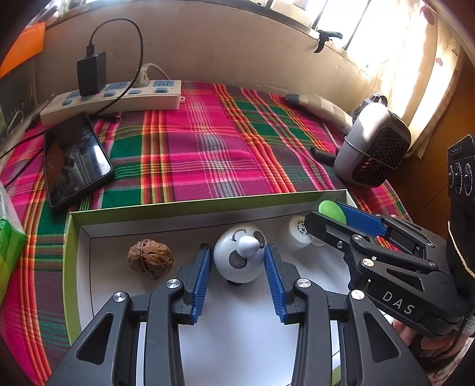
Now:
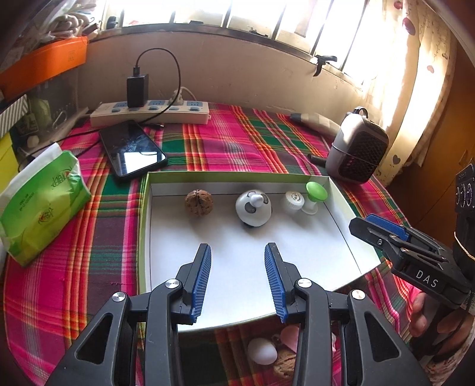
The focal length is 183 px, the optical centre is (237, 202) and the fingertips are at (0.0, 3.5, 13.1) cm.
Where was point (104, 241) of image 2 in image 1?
[46, 306]
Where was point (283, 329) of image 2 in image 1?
out of view
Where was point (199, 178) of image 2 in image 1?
[154, 213]
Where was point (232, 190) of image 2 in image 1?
[208, 222]
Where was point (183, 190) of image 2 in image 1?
[133, 228]
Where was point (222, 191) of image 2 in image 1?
[192, 225]
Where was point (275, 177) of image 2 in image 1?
[273, 198]
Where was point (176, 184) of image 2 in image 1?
[118, 223]
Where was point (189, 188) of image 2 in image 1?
[137, 227]
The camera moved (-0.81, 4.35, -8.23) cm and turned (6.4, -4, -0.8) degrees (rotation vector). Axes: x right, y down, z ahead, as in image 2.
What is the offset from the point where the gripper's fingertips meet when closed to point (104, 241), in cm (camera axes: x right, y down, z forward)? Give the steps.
Match in image 1: (46, 306)
Lens distortion: too large to triangulate
Estimated depth ≈ 14.2 cm
Right of the camera ≈ -13.0 cm
Down from the camera ≈ 3.9 cm
From the fingertips = (right, down, depth) − fingertips = (-13.0, 3.9, 14.2) − (0.0, 3.5, 13.1) = (-13.0, 0.4, 1.1) cm
Is that point where the fingertips would close? no
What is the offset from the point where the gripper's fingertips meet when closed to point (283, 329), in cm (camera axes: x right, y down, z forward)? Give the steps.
Match in image 1: out of view, so can't triangulate
Estimated depth ≈ 11.9 cm
Right of the camera ≈ 3.8 cm
Down from the camera ≈ 10.3 cm
From the fingertips = (right, down, depth) − fingertips = (3.8, 10.3, 11.9) − (0.0, 3.5, 13.1) = (3.8, 6.8, -1.2) cm
Is that point where the fingertips would close? no
